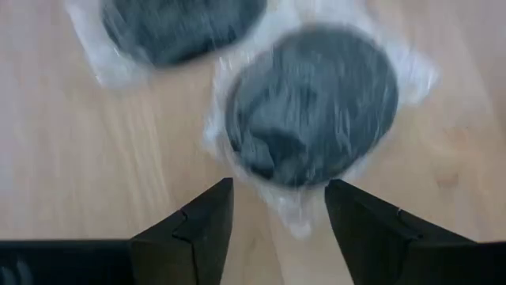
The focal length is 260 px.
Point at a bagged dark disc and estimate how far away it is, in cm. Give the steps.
Position in the image: (311, 105)
Edges: (241, 164), (380, 48)
Apparent span = sqrt((380 - 241)^2 + (164 - 48)^2) = 181 px
True span ≈ 10.4 cm
Depth = focal length * true span / apparent span = 260 * 10.4 / 181 = 14.9 cm
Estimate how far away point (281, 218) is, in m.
0.134
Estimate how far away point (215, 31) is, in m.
0.149
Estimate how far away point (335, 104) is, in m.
0.138
